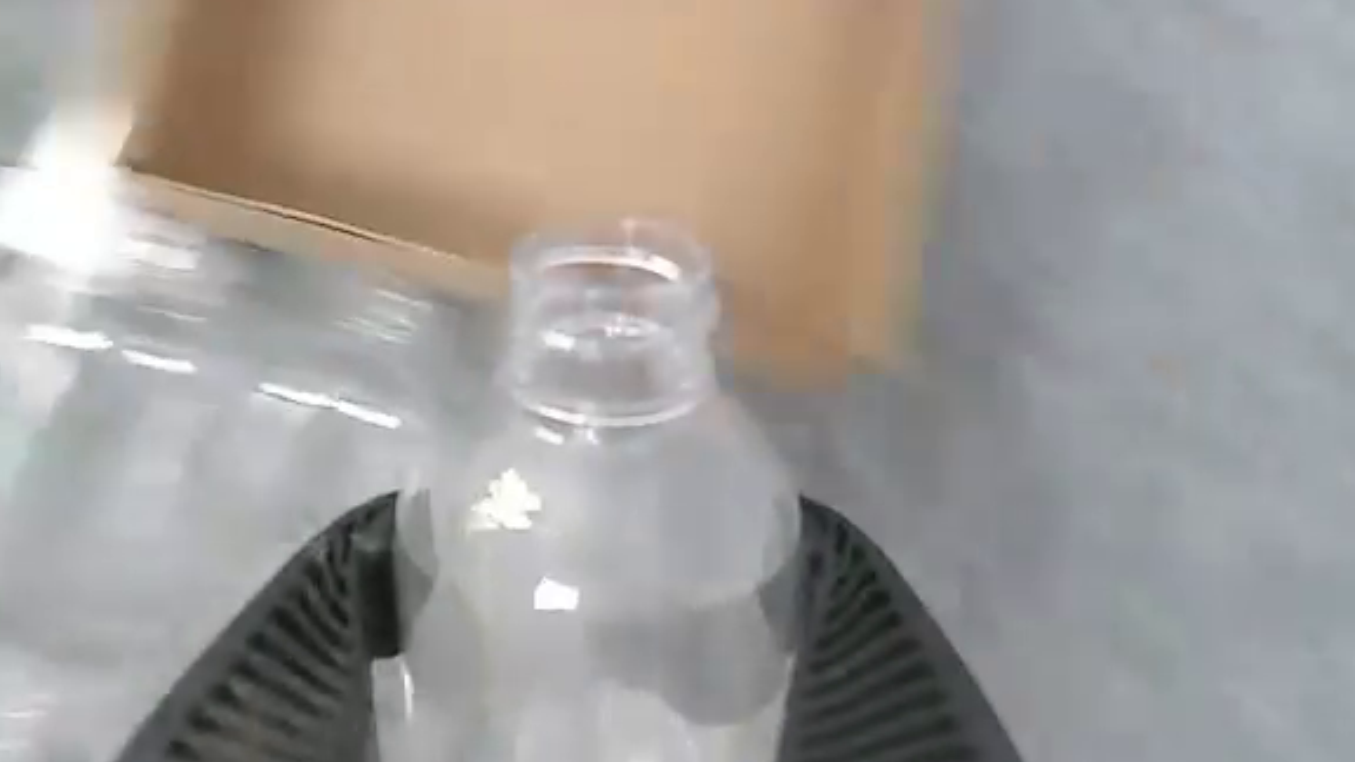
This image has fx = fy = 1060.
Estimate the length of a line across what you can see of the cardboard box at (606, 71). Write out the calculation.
Actual size ~ 16.5 cm
Opposite edges: (114, 54), (932, 83)
Size in pixels = sqrt((932 - 114)**2 + (83 - 54)**2) = 819 px
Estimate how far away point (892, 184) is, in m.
0.22
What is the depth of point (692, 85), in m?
0.27
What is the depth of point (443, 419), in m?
0.25
